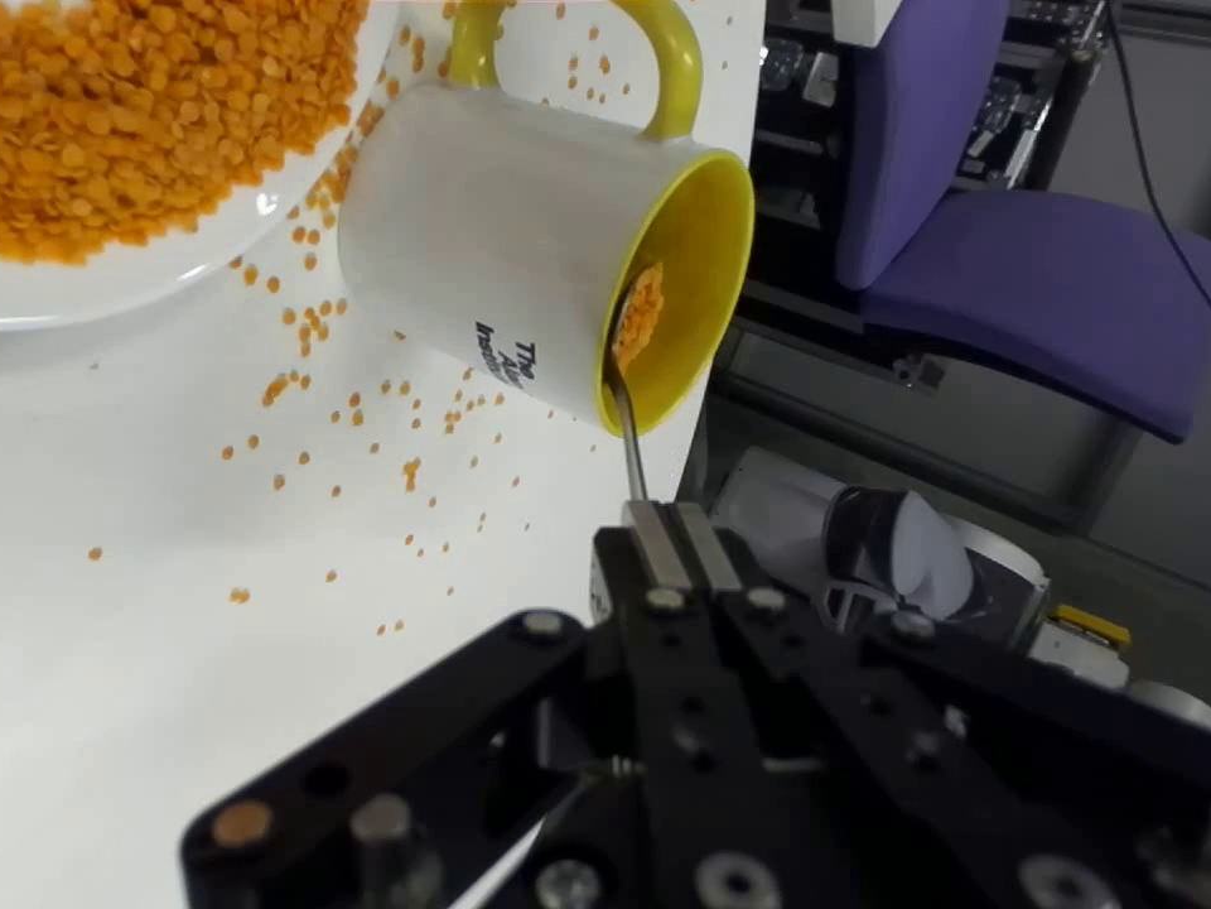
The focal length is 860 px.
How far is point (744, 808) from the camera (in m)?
0.08
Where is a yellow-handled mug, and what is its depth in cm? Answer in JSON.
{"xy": [521, 203], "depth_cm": 21.9}
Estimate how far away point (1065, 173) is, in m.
2.18
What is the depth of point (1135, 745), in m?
0.10
